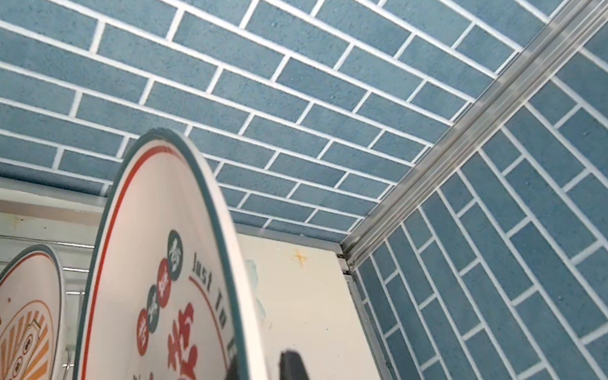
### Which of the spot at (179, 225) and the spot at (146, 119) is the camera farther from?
The spot at (146, 119)

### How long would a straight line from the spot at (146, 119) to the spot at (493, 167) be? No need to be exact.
19 in

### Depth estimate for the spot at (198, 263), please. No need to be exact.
5 in

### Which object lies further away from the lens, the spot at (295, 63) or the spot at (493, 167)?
The spot at (493, 167)

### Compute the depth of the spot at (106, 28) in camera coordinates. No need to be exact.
14 in

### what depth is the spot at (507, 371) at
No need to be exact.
22 in

